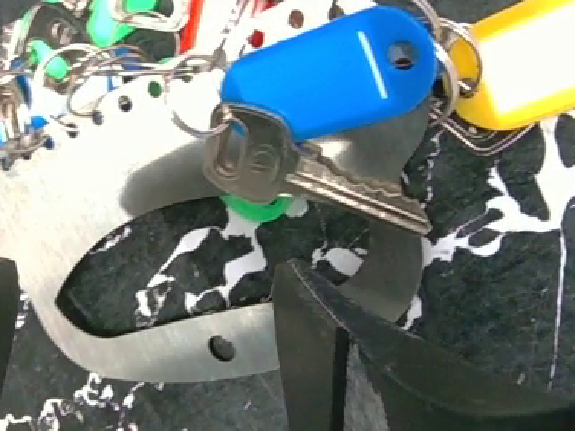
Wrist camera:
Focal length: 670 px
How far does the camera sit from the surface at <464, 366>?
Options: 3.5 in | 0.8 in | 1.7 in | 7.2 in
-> 3.5 in
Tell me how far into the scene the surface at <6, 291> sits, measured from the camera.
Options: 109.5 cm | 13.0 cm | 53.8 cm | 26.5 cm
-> 13.0 cm
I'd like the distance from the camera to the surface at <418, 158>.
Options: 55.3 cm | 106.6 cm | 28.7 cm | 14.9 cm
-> 14.9 cm
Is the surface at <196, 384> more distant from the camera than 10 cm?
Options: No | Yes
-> Yes
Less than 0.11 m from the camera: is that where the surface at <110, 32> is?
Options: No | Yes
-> No
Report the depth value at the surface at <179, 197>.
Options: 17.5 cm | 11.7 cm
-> 17.5 cm
